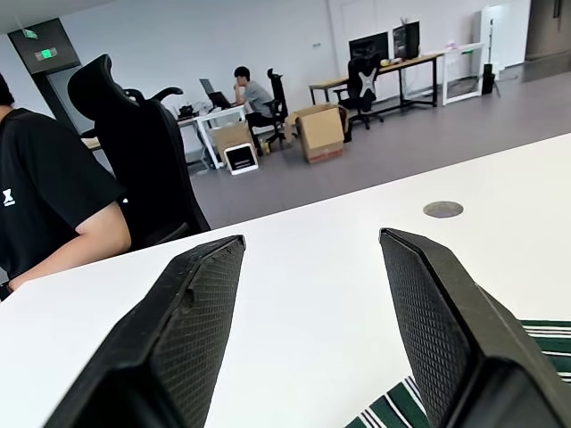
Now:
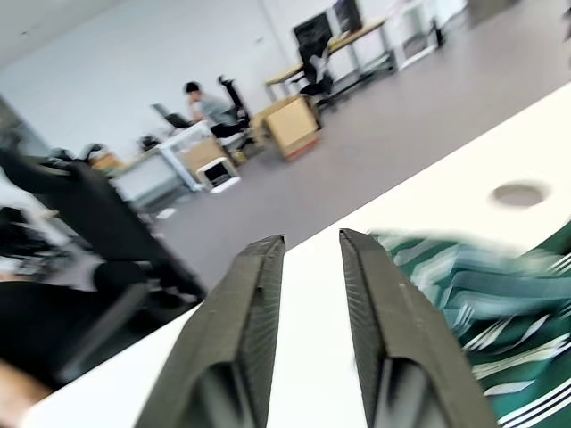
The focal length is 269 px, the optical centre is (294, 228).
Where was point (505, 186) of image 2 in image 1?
[438, 204]
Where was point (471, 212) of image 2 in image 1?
[404, 215]
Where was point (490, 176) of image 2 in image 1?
[433, 195]
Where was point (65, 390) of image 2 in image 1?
[61, 277]
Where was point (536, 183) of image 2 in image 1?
[461, 206]
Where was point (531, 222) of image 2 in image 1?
[438, 228]
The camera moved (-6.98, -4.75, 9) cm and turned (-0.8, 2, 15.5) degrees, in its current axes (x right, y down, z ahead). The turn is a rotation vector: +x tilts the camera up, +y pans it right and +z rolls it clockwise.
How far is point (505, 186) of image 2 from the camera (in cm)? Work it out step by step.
In image 1: (438, 204)
Lens distortion: small
Corrected for the turn = (438, 204) rotated by (0.8, -2, -15.5) degrees = (415, 165)
Shift in x = 415 − 505 = -90 px
Pixels from centre = 415 − 294 = 121 px
Depth = (focal length × move right − pixels from centre × move ahead) / shift = (269 × (-6.98) − 121 × 9) / (-90) = (-1877.62 − 1089) / (-90) = -2966.62 / (-90) = 33.0 cm
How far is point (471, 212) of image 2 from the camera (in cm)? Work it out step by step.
In image 1: (404, 215)
Lens distortion: small
Corrected for the turn = (404, 215) rotated by (0.8, -2, -15.5) degrees = (386, 184)
Shift in x = 386 − 471 = -85 px
Pixels from centre = 386 − 294 = 92 px
Depth = (focal length × move right − pixels from centre × move ahead) / shift = (269 × (-6.98) − 92 × 9) / (-85) = (-1877.62 − 828) / (-85) = -2705.62 / (-85) = 31.8 cm
